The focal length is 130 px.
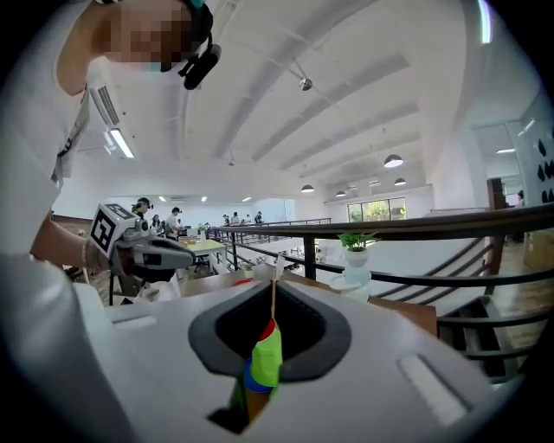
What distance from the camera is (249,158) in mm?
4841

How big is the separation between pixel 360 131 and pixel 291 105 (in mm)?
2265

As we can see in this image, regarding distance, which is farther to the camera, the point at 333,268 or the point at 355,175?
the point at 355,175

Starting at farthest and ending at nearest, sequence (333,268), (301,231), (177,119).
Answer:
(177,119) > (301,231) > (333,268)

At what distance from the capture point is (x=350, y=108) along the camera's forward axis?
8.061ft

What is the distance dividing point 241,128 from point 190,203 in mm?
3203

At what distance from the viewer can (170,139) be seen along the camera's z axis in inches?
111.68

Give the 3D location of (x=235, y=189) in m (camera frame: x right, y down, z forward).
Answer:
(-1.445, -1.021, 4.696)

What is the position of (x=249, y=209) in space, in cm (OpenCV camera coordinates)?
(-97.1, -26.9, 517.9)

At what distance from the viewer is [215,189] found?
4.42 m

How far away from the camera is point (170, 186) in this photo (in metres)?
3.67

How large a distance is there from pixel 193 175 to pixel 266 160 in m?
2.82

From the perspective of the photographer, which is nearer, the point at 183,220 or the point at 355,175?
the point at 183,220

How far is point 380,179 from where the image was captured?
14.995 feet

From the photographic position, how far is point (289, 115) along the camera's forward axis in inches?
116.44

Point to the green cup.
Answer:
(267, 359)

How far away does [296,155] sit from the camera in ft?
15.74

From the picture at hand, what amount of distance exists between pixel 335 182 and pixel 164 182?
6.97 m
